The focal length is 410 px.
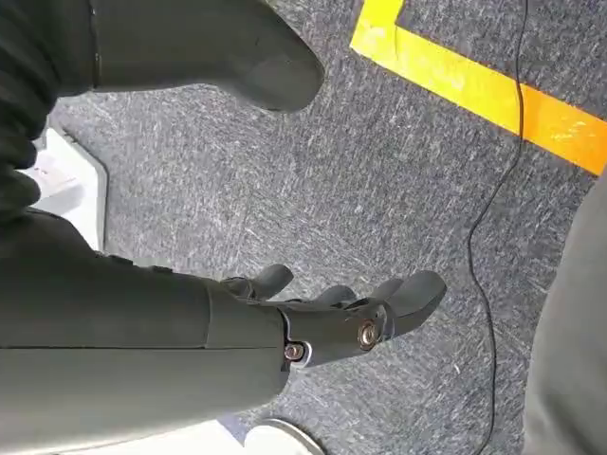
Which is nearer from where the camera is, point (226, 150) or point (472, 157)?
point (472, 157)

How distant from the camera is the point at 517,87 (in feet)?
1.699

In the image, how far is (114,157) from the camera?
1.139 metres

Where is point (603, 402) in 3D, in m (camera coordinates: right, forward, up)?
(0.191, 0.246, -0.112)

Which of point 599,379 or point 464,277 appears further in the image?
point 464,277

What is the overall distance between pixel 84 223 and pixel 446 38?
44.82 inches

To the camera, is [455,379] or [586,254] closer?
[586,254]

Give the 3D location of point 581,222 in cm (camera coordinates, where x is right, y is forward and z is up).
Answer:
(23.7, 33.2, 0.4)

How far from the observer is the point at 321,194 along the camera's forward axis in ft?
2.495

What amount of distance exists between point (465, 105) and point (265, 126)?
0.380 meters

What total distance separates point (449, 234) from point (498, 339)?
190 mm

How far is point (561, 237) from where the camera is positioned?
0.538 metres

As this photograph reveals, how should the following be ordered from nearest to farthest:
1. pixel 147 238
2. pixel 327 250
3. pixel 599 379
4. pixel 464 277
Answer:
1. pixel 599 379
2. pixel 464 277
3. pixel 327 250
4. pixel 147 238

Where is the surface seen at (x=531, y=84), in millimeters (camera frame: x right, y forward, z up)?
(294, 509, 184)

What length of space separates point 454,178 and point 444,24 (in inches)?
8.50

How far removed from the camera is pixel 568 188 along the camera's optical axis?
515 mm

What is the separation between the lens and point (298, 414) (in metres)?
1.015

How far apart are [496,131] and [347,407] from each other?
2.164 feet

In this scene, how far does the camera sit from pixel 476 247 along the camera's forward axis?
2.019 feet

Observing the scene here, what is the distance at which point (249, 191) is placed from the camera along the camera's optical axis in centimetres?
87.2

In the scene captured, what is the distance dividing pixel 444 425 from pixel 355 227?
1.357 feet

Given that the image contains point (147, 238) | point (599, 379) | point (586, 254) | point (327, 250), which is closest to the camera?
point (599, 379)

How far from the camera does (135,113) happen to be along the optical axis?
1.019 meters
